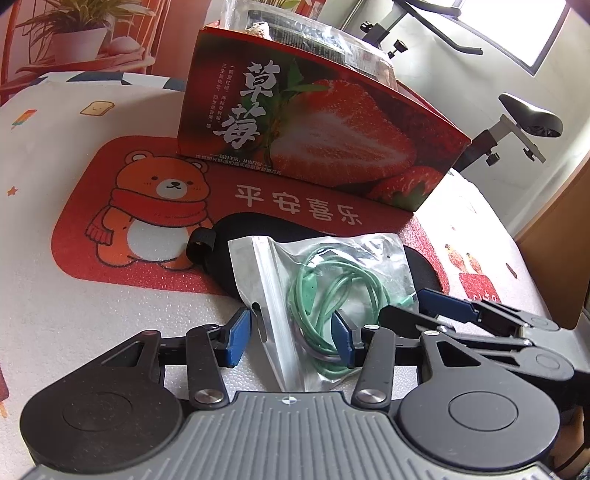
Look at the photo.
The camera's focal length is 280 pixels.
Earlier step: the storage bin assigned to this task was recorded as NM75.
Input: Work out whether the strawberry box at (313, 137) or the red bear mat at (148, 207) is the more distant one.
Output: strawberry box
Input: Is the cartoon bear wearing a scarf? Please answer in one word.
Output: Yes
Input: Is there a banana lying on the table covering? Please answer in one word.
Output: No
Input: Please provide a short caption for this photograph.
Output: Gripper facing a bagged green cable
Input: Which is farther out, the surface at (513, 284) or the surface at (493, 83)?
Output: surface at (493, 83)
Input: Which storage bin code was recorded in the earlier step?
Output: The recorded storage bin code was NM75.
